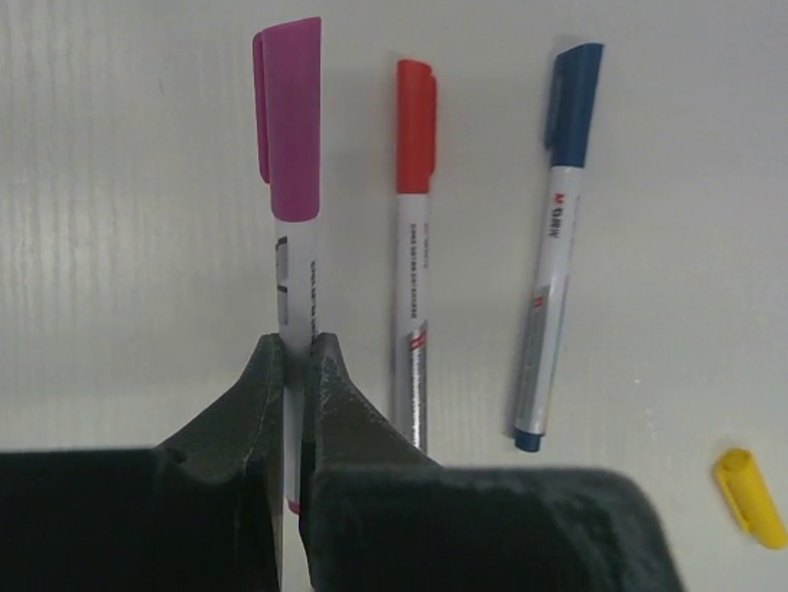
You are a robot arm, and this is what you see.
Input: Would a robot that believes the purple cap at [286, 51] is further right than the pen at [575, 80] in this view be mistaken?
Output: yes
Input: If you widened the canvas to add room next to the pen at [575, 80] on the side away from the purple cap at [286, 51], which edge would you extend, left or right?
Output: right
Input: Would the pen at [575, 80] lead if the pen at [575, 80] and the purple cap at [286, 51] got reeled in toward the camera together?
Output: no
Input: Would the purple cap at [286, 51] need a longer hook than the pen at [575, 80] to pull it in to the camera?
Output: no
